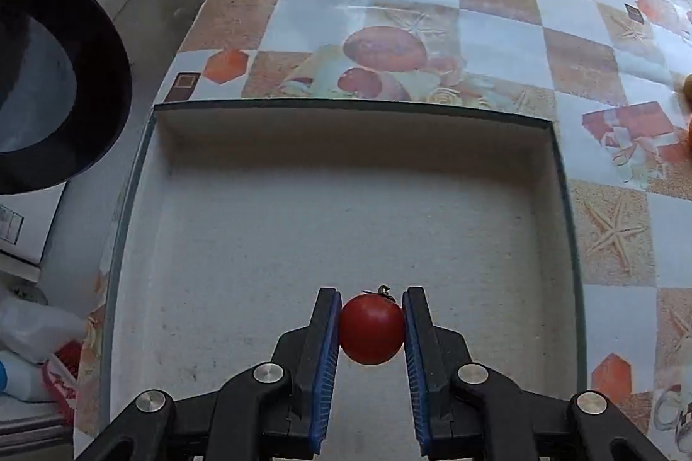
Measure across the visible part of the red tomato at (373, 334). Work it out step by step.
Physical span ≈ 2.1 cm
Edge pixels: (359, 294), (383, 362)
Span in pixels = √((383 − 359)² + (362 − 294)²) = 72 px
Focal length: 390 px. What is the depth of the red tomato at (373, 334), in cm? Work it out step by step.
Depth = focal length × physical span / span in pixels = 390 × 2.1 / 72 = 11.4 cm
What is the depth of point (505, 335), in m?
0.173
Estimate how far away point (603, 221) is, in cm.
20.0
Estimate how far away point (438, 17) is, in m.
0.250
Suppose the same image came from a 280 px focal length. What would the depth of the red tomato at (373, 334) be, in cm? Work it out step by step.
Depth = focal length × physical span / span in pixels = 280 × 2.1 / 72 = 8.2 cm
